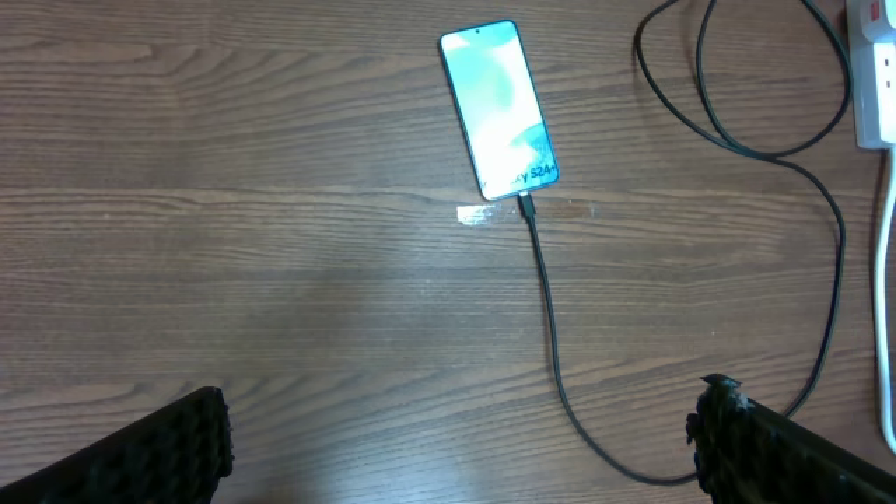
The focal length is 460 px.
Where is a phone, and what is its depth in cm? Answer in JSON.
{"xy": [486, 67], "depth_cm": 41.4}
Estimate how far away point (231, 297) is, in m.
0.385
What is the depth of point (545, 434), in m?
0.421
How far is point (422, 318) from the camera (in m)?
0.408
